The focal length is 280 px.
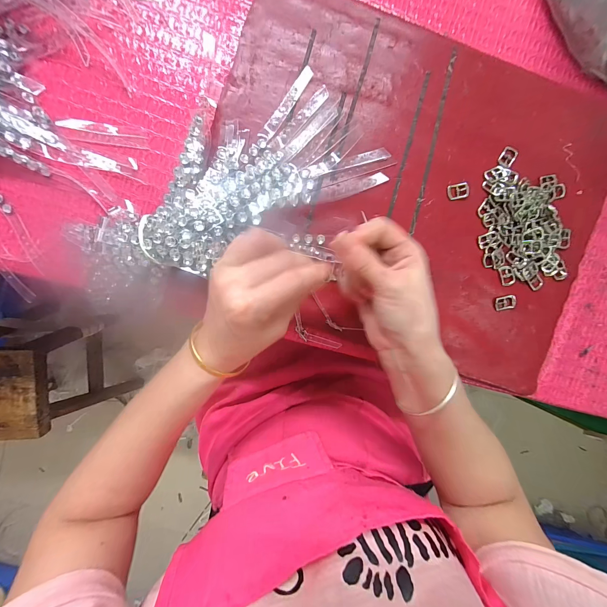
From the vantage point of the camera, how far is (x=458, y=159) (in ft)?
0.897

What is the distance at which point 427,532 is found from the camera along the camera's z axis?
205mm

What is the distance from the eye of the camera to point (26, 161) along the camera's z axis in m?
0.264

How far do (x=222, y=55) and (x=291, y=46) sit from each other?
70 millimetres

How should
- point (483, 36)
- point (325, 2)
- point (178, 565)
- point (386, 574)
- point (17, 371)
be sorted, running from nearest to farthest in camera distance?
point (386, 574) < point (178, 565) < point (325, 2) < point (483, 36) < point (17, 371)

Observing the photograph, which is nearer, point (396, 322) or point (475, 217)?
point (396, 322)

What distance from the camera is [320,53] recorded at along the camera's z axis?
258 mm

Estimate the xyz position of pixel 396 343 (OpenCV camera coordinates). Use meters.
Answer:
(0.068, 0.029, 0.204)

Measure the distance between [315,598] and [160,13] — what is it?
0.495m

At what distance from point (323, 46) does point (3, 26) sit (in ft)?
0.975

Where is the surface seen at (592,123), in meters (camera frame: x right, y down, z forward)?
(0.291, -0.181, 0.274)

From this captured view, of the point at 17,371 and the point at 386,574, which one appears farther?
the point at 17,371

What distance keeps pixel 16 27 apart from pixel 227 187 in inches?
10.25

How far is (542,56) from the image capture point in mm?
288

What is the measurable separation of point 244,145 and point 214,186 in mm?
59

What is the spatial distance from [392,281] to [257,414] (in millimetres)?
303

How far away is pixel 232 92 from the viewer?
258 millimetres

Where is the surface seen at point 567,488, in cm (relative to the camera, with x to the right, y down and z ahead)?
(114.8, 80.1, 122.8)

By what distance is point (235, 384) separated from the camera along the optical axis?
1.393 ft

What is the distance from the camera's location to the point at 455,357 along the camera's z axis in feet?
0.993

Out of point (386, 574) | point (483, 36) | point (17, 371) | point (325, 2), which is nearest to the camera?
point (386, 574)

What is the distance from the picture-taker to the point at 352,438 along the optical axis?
0.355m

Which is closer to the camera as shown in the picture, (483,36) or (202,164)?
(202,164)
